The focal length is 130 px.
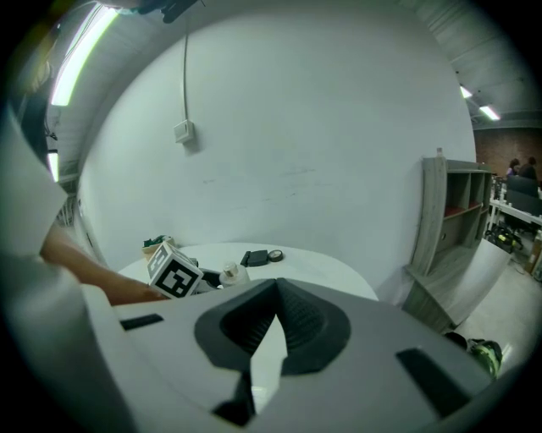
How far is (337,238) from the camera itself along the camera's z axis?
1.848ft

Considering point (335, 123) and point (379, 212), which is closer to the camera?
point (335, 123)

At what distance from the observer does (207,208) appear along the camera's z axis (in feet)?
1.991

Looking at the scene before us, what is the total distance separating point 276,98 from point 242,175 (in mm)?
362

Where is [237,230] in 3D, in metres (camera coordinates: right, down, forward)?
(-0.175, 0.076, 0.619)

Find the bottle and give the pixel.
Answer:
(230, 273)

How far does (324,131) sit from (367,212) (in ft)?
1.317

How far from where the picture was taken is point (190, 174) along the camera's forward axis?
56.5 cm

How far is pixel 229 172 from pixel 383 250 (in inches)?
34.38

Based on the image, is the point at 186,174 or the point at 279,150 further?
the point at 186,174

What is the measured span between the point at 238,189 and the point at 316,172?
1.130 ft

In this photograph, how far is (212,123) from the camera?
0.479 meters

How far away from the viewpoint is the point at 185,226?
66.1 centimetres

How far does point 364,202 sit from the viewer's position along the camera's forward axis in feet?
1.639

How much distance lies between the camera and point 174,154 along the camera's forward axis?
1.781 ft

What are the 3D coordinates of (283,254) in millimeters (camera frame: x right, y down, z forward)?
(37, 141, 449)

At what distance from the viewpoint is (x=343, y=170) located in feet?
1.562

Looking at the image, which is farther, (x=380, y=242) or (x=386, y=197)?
(x=380, y=242)
